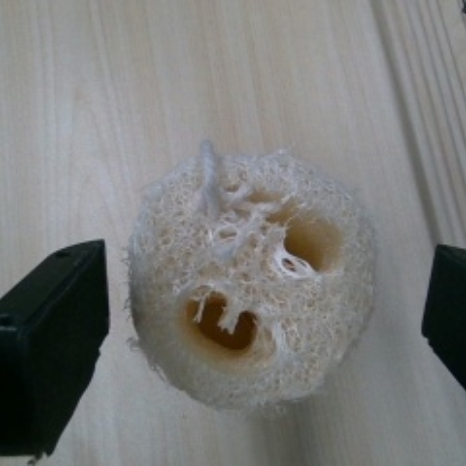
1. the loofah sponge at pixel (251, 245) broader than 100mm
No.
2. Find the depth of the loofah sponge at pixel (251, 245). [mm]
About 99mm.
